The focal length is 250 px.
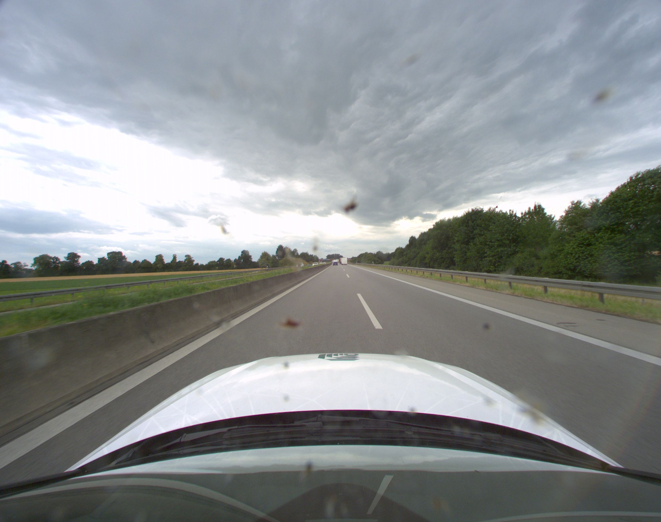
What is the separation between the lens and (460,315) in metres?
6.58

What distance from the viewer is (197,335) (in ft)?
17.1

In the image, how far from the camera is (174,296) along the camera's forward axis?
5541 mm

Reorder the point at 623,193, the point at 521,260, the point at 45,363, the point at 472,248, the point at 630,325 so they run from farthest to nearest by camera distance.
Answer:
the point at 472,248 → the point at 521,260 → the point at 623,193 → the point at 630,325 → the point at 45,363

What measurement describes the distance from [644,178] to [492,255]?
70.8ft

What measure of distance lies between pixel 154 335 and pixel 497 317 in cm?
754

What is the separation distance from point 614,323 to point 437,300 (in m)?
4.29

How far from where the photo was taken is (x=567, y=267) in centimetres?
3106

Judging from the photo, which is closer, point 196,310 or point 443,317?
point 196,310

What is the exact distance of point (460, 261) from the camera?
5929 centimetres

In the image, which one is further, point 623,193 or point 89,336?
point 623,193

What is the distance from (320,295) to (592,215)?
3972 centimetres

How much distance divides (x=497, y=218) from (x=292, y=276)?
52279mm

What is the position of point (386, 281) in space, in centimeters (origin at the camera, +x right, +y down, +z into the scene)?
(372, 154, 1803)

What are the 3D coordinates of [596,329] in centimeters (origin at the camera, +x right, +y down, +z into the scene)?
(535, 141, 506)

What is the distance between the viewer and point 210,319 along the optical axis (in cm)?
602

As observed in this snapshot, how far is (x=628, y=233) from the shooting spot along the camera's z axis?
27.4 metres

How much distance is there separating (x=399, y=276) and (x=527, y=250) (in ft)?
113

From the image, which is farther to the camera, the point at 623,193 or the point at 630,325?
the point at 623,193

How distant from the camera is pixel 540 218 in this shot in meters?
40.9

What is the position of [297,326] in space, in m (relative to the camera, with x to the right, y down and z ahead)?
(-0.88, 1.54, 5.75)

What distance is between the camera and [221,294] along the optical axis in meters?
6.91

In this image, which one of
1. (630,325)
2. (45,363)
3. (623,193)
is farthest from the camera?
(623,193)
